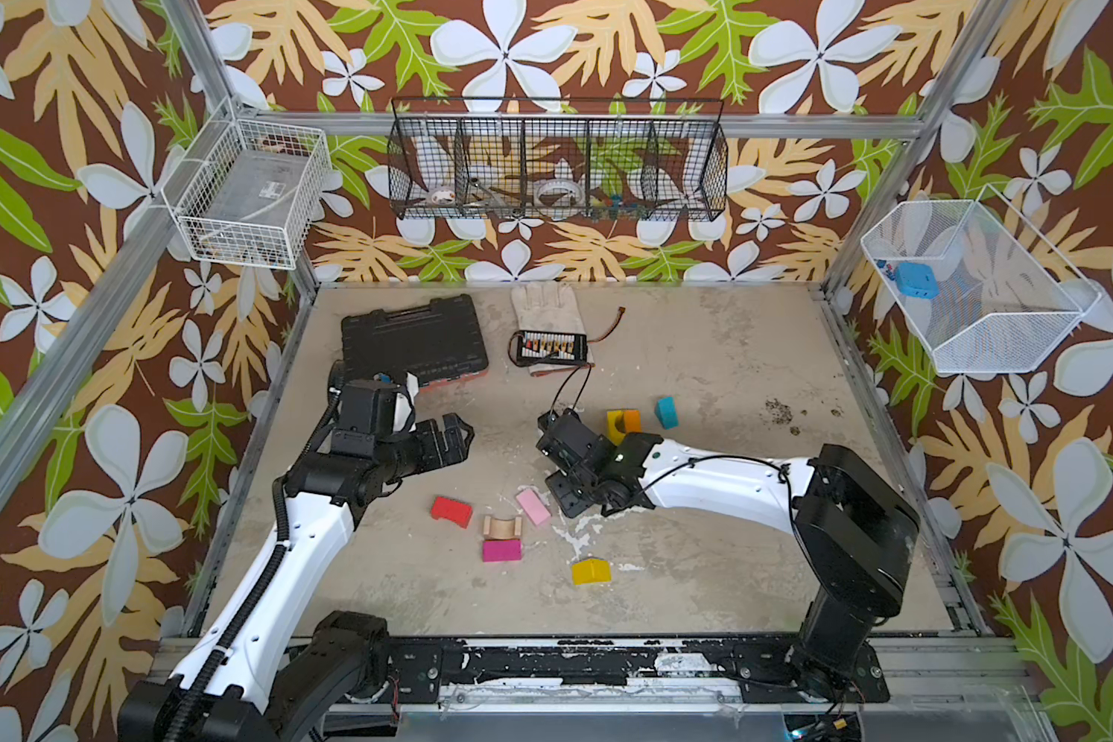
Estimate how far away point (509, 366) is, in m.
1.084
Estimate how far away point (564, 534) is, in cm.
88.0
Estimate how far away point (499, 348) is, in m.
1.115
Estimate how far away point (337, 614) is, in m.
0.685
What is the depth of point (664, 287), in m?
1.250
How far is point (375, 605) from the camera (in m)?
0.817
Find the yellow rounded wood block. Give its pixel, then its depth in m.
(582, 571), 0.839 m
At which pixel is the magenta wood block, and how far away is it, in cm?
(495, 550), 86.2 cm
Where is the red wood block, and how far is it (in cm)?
(446, 509), 88.0 cm
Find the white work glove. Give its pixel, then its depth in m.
(538, 306), 1.168 m
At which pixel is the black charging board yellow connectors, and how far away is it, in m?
(539, 347), 1.078 m
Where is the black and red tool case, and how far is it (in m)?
(441, 341), 1.071 m
